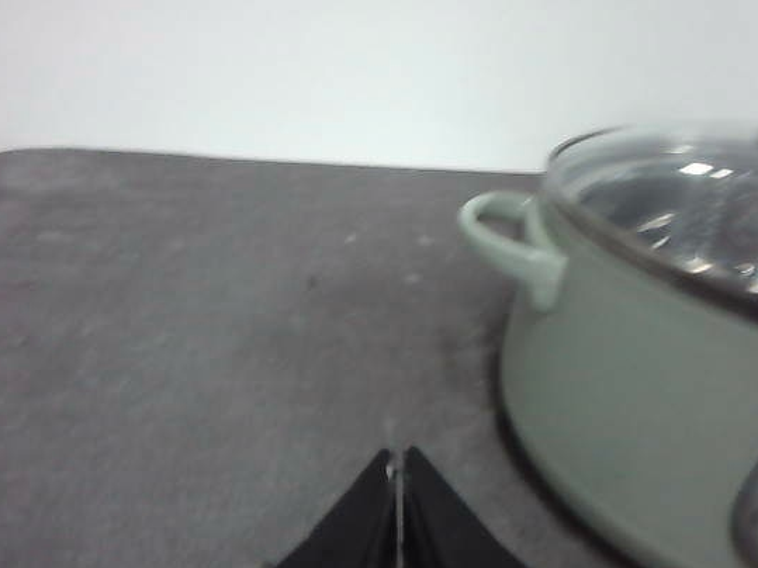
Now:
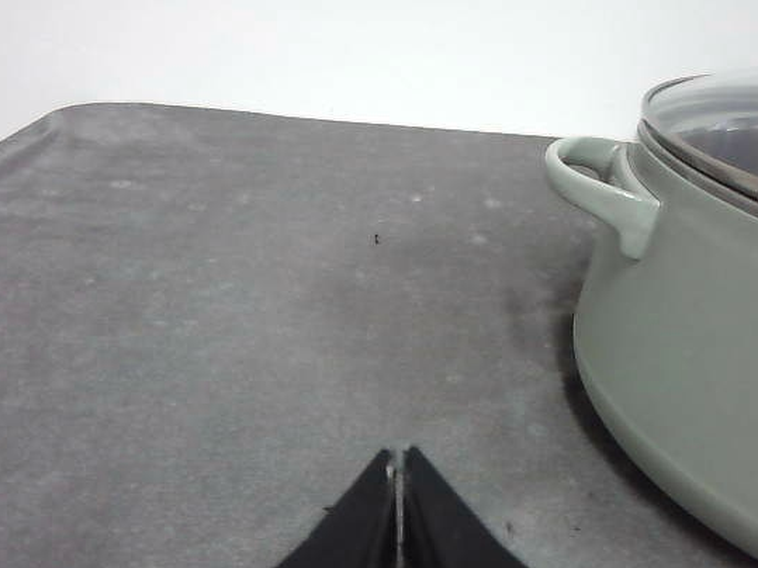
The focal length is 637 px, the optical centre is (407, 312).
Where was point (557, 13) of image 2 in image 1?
[479, 56]
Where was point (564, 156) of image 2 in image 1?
[479, 214]
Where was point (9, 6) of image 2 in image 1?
out of view
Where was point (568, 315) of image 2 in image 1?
[497, 354]
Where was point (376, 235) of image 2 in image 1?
[311, 278]
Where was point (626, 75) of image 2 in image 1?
[547, 112]
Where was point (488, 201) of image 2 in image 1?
[420, 239]
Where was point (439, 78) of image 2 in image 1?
[369, 117]
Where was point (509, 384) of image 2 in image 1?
[444, 425]
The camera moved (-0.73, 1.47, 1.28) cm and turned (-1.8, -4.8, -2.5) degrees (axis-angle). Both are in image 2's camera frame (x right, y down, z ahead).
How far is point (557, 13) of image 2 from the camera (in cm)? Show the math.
Same point in image 1: (479, 56)
Lens distortion: small
Corrected for the turn = (479, 56) rotated by (1.8, 4.8, 2.5) degrees = (547, 33)
Shift in y = 33 − 13 = 20 px
Pixels from centre = 33 − 312 = -279 px
Depth = (focal length × move down − pixels from centre × move ahead) ÷ shift = (637 × 1.47 − (-279) × 1.28) ÷ 20 = (936.39 − (-357.12)) ÷ 20 = 1293.51 ÷ 20 = 64.7 cm
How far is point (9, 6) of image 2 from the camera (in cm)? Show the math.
Same point in image 1: out of view, so can't triangulate
Depth ≈ 65.7 cm
